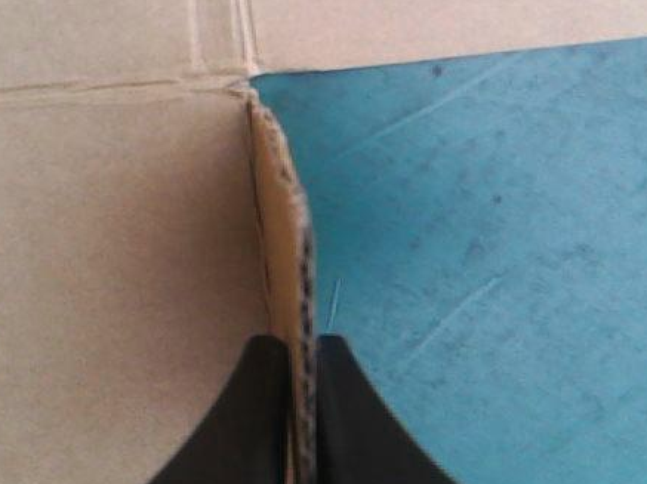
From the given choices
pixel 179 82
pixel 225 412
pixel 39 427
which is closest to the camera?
pixel 225 412

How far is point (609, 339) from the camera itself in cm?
17.3

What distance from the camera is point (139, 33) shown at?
148mm

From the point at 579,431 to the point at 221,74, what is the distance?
0.117 metres

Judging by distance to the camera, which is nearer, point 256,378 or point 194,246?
point 256,378

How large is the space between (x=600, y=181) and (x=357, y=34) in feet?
0.203

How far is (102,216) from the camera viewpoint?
159 mm

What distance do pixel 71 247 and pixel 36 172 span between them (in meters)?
0.018

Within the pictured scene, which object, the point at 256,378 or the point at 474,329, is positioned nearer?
the point at 256,378

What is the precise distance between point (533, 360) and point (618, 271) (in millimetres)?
27

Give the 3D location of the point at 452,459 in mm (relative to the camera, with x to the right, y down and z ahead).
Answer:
(30, 51, 180)

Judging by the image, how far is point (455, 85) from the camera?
6.10 inches

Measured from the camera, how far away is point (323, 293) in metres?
0.167

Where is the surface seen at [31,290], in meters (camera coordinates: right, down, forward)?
(-0.066, 0.011, 0.163)

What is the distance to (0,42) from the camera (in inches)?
5.80

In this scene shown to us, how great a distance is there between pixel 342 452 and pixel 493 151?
92 millimetres

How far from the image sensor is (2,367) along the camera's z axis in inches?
6.60

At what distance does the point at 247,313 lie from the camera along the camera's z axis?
6.60 inches

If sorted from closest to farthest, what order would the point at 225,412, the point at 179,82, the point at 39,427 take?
1. the point at 225,412
2. the point at 179,82
3. the point at 39,427

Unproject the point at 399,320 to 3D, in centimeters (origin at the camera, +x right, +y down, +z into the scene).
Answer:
(1.7, 1.8, 17.0)

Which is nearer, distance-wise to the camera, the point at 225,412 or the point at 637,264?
the point at 225,412

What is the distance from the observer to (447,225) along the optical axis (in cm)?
16.4

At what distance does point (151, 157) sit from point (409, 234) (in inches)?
2.33
